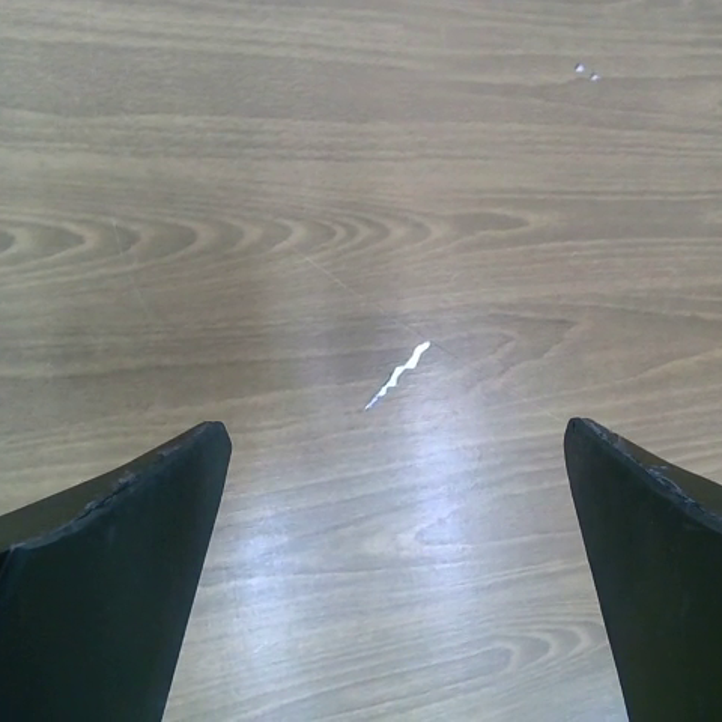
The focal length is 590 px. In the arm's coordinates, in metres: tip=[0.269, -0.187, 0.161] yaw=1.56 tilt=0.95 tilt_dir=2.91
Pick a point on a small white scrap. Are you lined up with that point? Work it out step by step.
Small white scrap: at (420, 349)
Going straight down, the gripper lands at: (307, 403)
Offset right in the image ≈ 0.059 m
Offset up in the image ≈ 0.028 m
Image right, in the arm's axes = (cos(yaw), sin(yaw)) = (cos(1.56), sin(1.56)) = (0.011, 1.000)
Image up, in the arm's axes = (-sin(yaw), cos(yaw)) = (-1.000, 0.011)
Move = offset right * image right + offset up * image up = 0.059 * (0.011, 1.000) + 0.028 * (-1.000, 0.011) = (-0.027, 0.059) m
Goal = tip + move = (0.269, -0.187) + (-0.027, 0.059) = (0.242, -0.128) m
Distance to move = sqrt((-0.027)^2 + 0.059^2) = 0.065 m
Lined up (within 0.02 m)? 0.065 >= 0.02, so no
